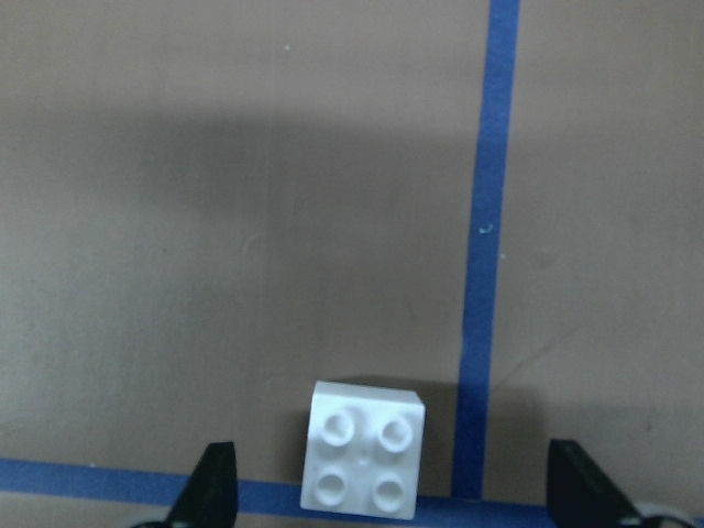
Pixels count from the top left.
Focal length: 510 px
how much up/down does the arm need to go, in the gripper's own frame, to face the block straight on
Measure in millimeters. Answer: Looks like 11mm up.
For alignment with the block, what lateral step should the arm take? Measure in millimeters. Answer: My estimate is 9mm left.
